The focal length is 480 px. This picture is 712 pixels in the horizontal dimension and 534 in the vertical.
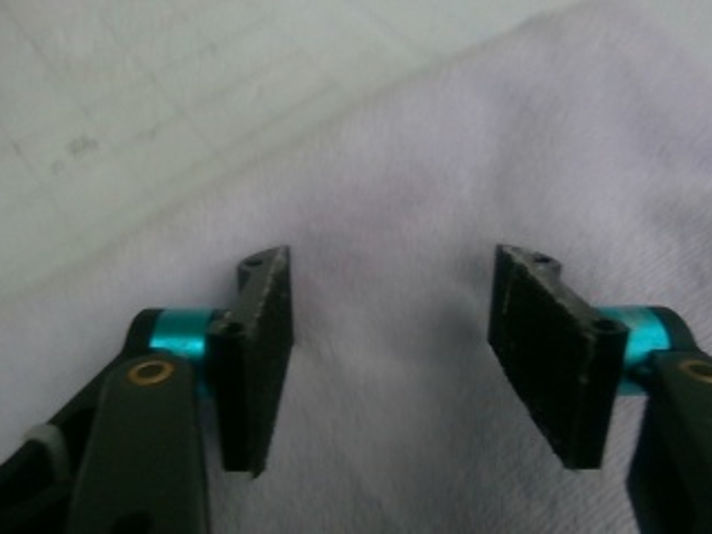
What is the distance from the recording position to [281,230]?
14.0cm

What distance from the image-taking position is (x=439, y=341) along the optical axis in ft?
0.431

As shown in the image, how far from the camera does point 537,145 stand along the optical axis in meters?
0.161

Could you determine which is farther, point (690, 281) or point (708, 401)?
point (690, 281)

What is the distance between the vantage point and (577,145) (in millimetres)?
163

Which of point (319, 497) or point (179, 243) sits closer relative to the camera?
point (319, 497)

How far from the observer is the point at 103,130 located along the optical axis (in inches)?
5.83

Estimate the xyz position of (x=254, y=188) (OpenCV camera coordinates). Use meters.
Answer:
(-0.031, -0.024, 0.145)

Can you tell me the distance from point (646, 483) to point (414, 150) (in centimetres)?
11.3

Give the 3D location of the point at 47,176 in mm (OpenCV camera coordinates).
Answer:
(-92, -27, 140)

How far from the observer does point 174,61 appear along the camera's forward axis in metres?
0.162

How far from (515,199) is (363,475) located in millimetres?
93

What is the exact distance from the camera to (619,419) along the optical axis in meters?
0.108

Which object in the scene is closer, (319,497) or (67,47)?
(319,497)

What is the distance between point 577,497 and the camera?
0.119m

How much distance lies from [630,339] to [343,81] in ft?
0.410

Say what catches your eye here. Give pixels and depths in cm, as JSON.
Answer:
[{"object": "cloth", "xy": [495, 143], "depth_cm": 16.0}]

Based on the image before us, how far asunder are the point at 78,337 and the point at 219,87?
91mm
